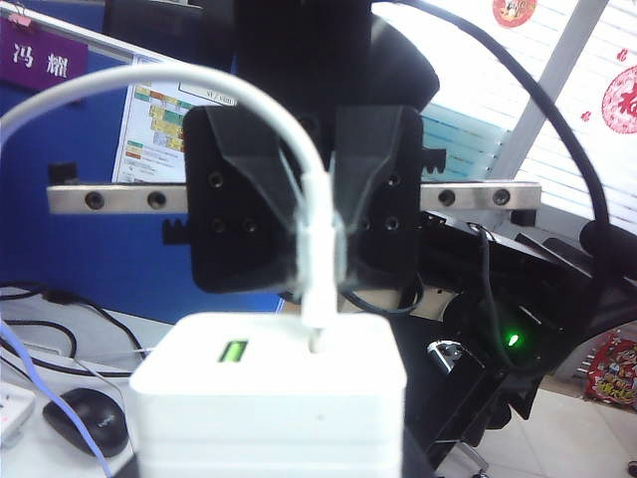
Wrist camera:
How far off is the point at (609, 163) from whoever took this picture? about 66.4 inches
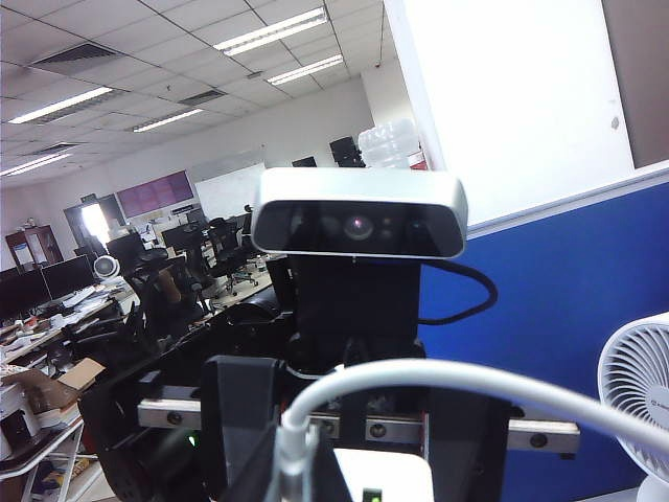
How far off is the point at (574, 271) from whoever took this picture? about 25.5 inches
